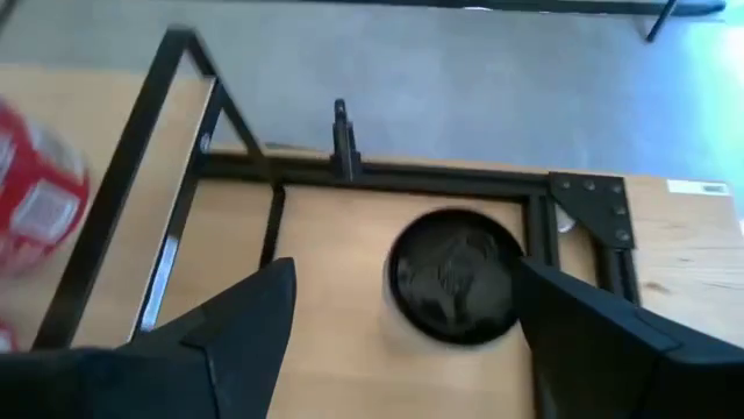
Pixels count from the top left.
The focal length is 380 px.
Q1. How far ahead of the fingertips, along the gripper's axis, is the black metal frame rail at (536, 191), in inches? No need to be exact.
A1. about 8 in

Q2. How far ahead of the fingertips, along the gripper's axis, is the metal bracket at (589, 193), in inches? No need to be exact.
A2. about 8 in

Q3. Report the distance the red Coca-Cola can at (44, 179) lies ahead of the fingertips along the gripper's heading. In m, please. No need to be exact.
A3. about 0.04 m

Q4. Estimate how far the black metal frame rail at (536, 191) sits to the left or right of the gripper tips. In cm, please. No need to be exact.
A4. right by 13 cm

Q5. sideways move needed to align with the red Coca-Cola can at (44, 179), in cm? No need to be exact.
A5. left by 13 cm

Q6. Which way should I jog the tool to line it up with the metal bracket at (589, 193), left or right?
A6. right

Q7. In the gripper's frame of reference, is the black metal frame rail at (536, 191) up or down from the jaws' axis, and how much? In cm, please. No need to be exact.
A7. down by 4 cm

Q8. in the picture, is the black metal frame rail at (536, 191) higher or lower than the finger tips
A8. higher

